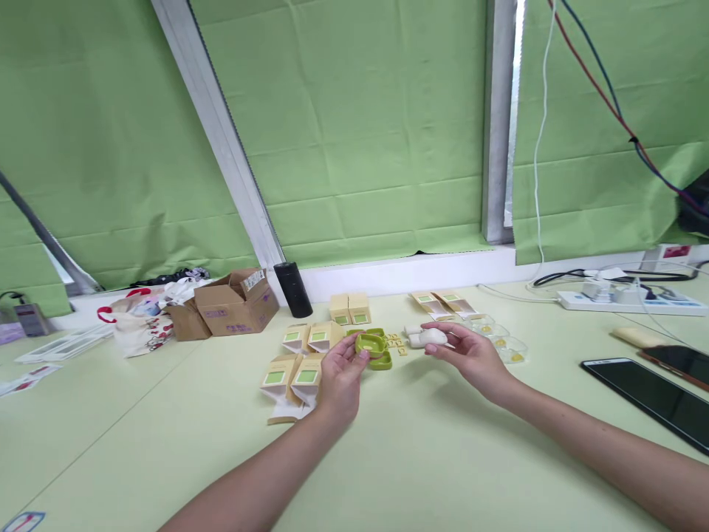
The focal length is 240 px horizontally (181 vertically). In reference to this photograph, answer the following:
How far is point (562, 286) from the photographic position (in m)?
0.743

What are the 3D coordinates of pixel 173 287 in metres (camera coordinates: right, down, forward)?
(-0.550, 0.086, 0.690)

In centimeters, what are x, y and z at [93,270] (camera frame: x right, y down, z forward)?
(-106.1, 2.7, 90.6)

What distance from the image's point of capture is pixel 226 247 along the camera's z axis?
0.841 metres

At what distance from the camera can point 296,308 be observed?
71.1cm

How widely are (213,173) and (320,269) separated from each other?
506 millimetres

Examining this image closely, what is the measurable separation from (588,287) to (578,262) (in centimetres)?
21.3

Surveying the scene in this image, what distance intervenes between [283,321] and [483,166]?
2.836 ft

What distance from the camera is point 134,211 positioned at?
749mm

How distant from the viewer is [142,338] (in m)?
0.640

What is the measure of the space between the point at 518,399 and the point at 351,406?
0.674 feet

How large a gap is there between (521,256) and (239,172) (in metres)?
0.922

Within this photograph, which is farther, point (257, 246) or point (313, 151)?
point (257, 246)

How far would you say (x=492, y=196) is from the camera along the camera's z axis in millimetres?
742

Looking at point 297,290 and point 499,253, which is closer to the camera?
point 297,290

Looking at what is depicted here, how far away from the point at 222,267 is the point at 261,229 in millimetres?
282

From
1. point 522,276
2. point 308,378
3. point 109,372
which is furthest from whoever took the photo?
point 522,276

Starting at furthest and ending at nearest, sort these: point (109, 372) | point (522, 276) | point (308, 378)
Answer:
point (522, 276), point (109, 372), point (308, 378)

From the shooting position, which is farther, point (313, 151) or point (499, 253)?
point (499, 253)

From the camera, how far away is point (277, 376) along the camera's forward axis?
1.386ft

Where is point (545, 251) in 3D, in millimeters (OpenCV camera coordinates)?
(583, -57, 754)

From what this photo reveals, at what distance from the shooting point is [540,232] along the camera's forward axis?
726mm

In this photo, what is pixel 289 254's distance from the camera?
85.4cm
